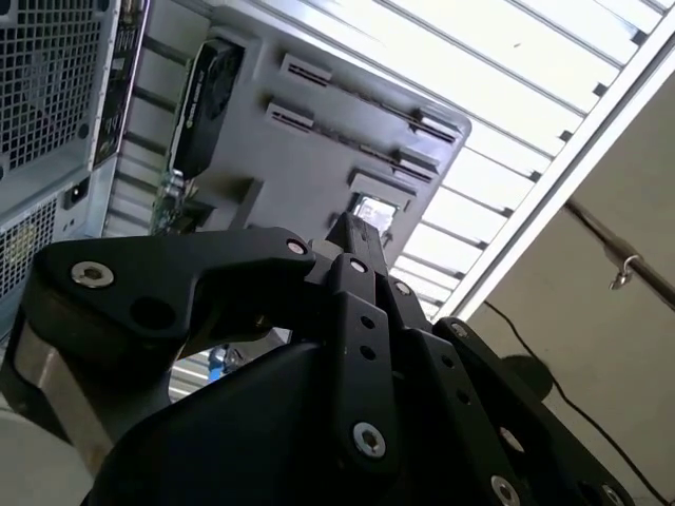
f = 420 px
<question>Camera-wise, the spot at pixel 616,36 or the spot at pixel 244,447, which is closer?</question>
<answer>The spot at pixel 244,447</answer>
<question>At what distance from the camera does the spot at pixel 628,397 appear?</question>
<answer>~1707 millimeters</answer>
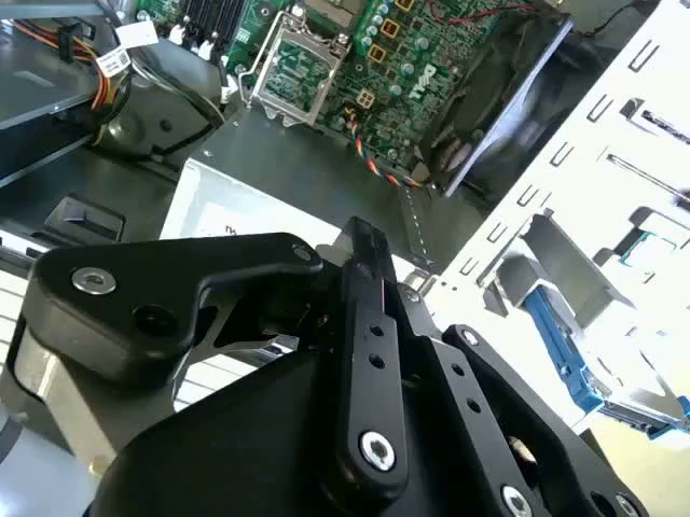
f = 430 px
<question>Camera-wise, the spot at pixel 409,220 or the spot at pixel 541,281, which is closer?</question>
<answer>The spot at pixel 409,220</answer>
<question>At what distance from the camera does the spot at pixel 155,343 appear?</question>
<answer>~66 millimeters</answer>
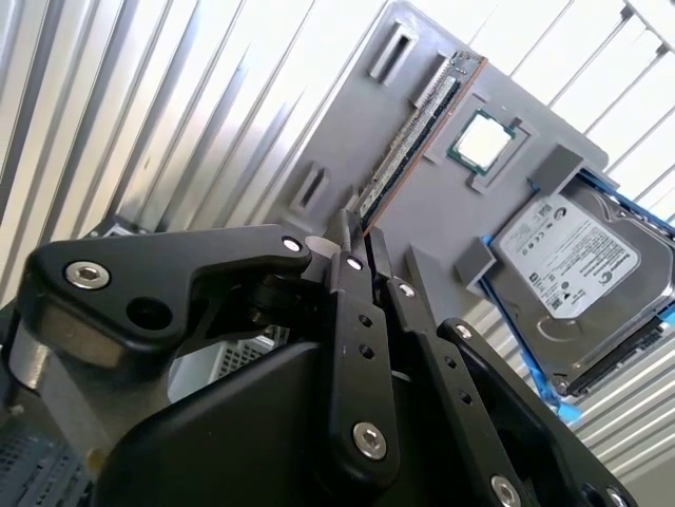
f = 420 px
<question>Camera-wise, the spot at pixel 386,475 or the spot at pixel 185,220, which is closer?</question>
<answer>The spot at pixel 386,475</answer>
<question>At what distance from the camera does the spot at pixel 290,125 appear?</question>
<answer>~312 millimeters</answer>
